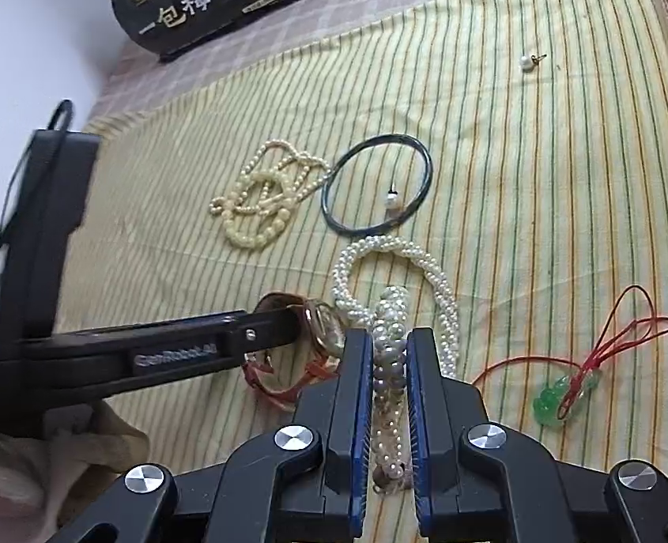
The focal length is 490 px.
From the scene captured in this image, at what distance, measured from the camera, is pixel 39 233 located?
0.500ft

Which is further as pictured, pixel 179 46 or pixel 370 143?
pixel 179 46

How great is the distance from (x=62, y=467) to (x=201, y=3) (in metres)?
0.478

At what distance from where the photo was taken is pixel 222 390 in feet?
0.897

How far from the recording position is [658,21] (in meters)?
0.217

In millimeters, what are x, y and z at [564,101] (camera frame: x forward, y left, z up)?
(234, -125, 92)

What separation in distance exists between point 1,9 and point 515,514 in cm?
71.5

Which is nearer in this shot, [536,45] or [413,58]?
[536,45]

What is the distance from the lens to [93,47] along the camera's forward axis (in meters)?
0.599

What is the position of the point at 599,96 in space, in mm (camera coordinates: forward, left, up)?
(222, -143, 93)

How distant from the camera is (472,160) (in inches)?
9.89

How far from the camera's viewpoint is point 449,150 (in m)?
0.262

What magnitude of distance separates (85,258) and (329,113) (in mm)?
268

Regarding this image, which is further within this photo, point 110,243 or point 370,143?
point 110,243

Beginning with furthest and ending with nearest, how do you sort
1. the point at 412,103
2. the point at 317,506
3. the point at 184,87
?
1. the point at 184,87
2. the point at 412,103
3. the point at 317,506

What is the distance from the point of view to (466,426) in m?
0.085

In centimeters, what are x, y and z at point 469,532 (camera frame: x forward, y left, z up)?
(6.9, -2.0, -4.3)

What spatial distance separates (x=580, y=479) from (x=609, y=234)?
0.158m

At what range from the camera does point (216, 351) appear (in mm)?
182

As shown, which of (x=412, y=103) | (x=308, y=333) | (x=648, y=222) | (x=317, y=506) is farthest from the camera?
(x=412, y=103)

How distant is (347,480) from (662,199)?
0.195 meters

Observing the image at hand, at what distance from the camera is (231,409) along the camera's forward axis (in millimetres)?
265

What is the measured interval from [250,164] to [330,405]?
280mm
